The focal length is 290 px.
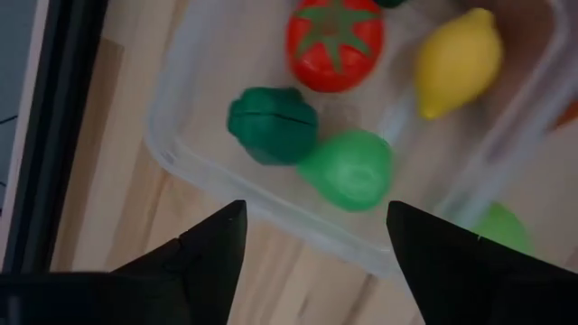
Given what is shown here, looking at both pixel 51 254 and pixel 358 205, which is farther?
pixel 51 254

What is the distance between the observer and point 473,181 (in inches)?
5.91

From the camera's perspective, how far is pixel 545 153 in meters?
0.21

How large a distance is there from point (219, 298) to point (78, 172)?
183 millimetres

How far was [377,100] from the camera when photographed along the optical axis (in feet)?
0.64

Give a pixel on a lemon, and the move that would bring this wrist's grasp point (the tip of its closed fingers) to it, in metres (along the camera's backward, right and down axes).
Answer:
[458,61], offset (-0.043, 0.078, -0.074)

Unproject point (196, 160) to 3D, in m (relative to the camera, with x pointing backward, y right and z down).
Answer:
(-0.204, -0.066, -0.004)

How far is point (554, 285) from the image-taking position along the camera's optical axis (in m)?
0.05

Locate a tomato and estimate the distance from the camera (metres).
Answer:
(336,41), 0.141 metres

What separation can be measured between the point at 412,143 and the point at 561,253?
0.16 m

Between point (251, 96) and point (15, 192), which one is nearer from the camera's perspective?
point (251, 96)

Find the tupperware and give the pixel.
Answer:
[208,171]

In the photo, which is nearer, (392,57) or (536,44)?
(536,44)

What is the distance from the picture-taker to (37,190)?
192 mm

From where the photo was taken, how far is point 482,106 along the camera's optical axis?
199 mm

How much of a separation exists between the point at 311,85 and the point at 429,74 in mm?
67

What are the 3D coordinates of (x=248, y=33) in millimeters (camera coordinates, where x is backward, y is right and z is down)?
(-185, -27, -84)

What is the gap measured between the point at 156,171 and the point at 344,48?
15.0 cm

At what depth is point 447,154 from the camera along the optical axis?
0.21 m

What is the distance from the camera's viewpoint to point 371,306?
0.781 ft
